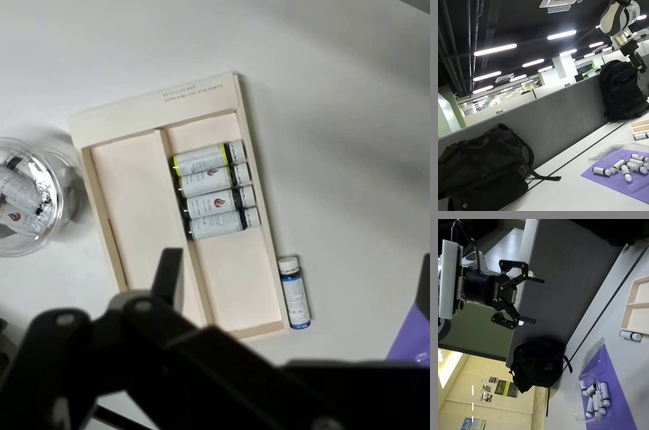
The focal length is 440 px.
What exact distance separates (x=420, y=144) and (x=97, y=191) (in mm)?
357

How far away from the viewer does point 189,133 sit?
0.481m

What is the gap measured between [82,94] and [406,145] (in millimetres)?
357

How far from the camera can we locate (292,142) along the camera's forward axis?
0.479 m

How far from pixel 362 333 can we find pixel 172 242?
24.5 centimetres

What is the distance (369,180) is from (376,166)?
0.054ft

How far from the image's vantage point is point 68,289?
51.7 centimetres

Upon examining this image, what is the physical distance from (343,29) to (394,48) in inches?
2.26

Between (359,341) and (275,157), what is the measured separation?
0.773 feet

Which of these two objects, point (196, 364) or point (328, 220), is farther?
point (328, 220)

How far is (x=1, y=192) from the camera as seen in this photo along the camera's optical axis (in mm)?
440

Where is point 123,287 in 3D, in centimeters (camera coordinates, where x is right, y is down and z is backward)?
(-10.4, 8.2, -50.1)

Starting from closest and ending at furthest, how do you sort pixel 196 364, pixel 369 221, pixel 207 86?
1. pixel 196 364
2. pixel 207 86
3. pixel 369 221

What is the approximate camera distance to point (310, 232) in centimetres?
49.4

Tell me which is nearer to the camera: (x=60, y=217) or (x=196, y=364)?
(x=196, y=364)

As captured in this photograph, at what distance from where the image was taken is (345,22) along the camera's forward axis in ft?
1.499

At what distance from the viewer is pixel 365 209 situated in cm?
48.6

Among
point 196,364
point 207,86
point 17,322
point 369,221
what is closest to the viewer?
point 196,364

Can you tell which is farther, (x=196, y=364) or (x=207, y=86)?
(x=207, y=86)

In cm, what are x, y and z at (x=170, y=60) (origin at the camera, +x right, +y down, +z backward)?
(-4.8, -16.5, -47.2)

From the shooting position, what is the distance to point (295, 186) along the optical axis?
1.598 feet

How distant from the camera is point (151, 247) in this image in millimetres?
503

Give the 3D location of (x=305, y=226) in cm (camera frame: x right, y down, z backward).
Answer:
(10.2, 1.3, -49.3)
